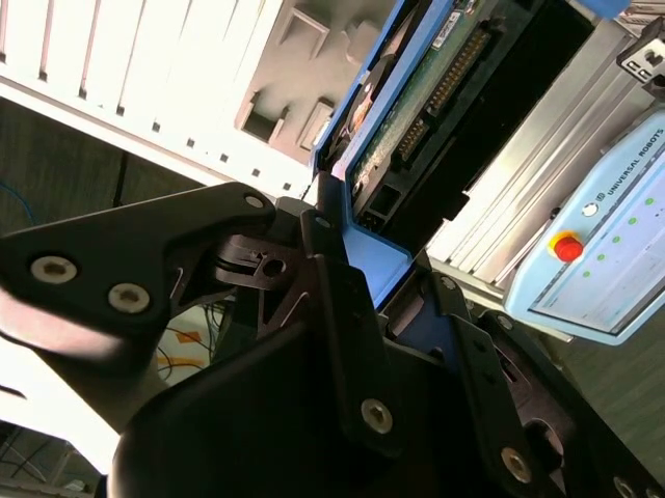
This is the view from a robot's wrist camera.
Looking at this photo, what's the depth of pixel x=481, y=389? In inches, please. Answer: That's 3.3 in.
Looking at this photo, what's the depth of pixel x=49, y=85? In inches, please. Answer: That's 16.9 in.
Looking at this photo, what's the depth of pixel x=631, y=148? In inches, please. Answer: That's 16.9 in.
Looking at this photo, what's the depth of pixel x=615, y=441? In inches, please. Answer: That's 3.7 in.
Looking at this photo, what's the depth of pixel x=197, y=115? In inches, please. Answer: That's 17.7 in.
